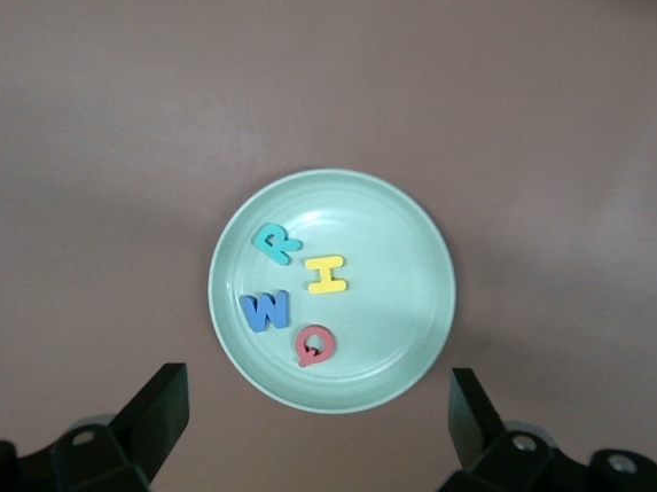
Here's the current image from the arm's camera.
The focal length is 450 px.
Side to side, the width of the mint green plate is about 199 mm.
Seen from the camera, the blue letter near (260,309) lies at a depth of 379 mm.
